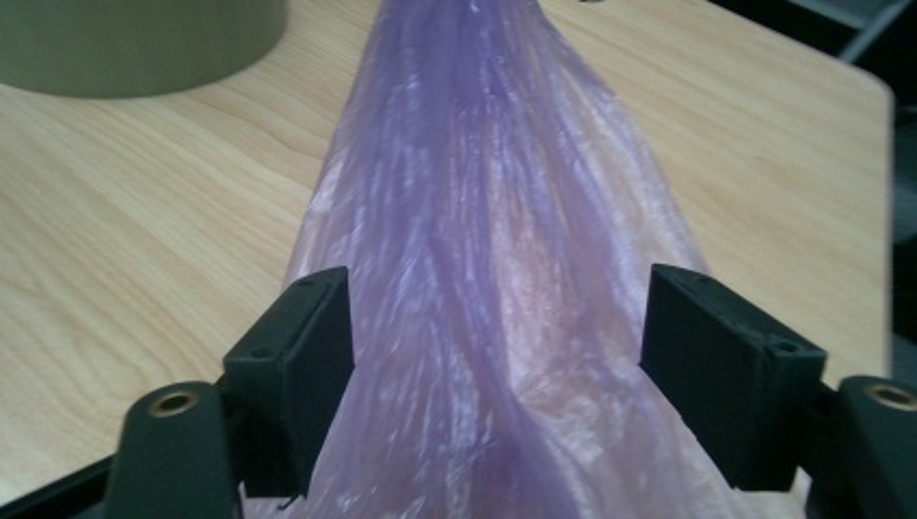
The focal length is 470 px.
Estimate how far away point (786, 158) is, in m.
0.289
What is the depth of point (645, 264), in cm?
21.5
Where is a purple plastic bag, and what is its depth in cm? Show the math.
Pixel: (494, 217)
Opposite edges: (295, 257), (699, 261)
Size in the image = √((699 - 295)² + (261 - 257)²) = 404 px
True size ≈ 18.4 cm
Depth = focal length · true size / size in the image = 470 · 18.4 / 404 = 21.4 cm
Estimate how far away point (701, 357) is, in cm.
8.0
